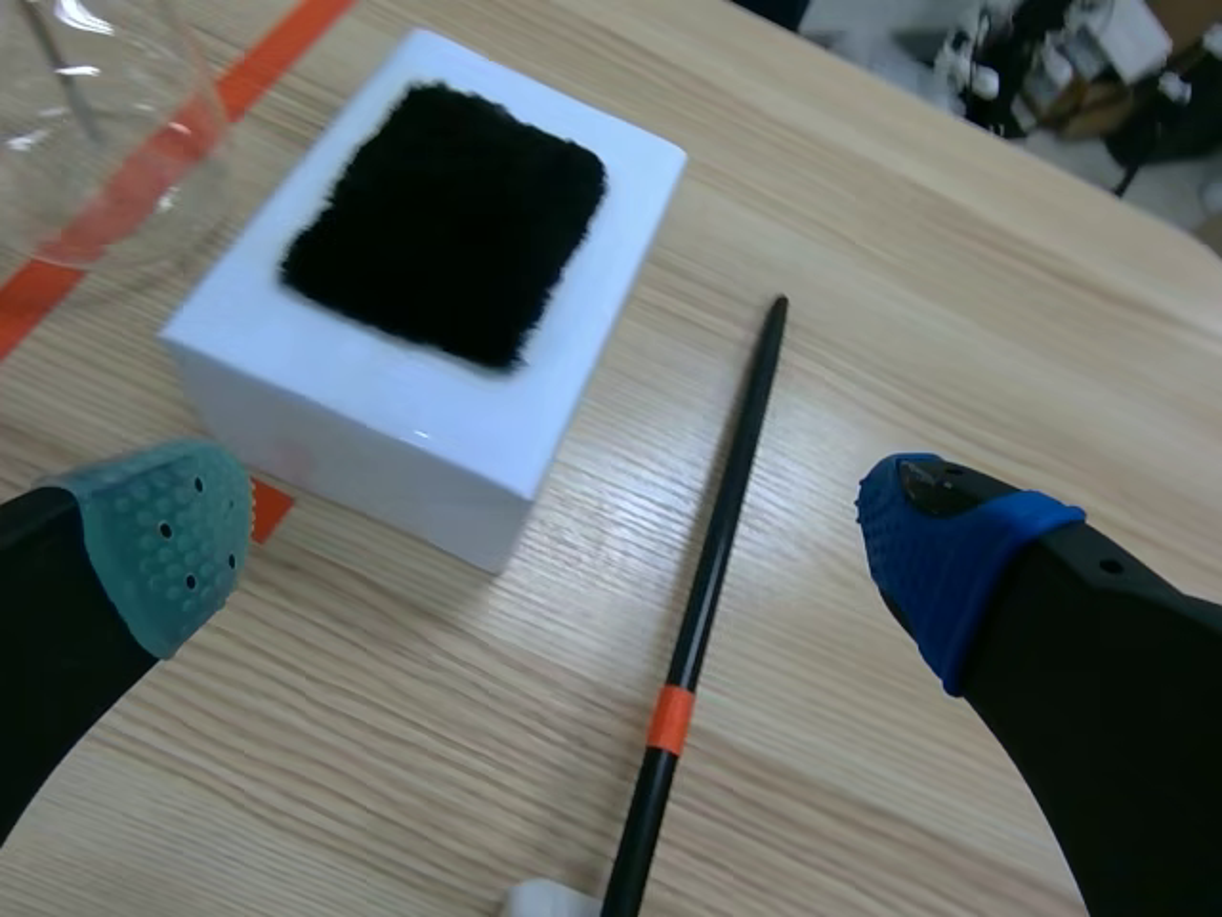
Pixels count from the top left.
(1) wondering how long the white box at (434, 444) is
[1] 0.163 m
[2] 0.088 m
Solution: 1
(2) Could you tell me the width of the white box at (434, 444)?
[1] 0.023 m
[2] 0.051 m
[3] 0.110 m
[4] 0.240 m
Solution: 3
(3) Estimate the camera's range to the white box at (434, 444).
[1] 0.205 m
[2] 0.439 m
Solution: 1
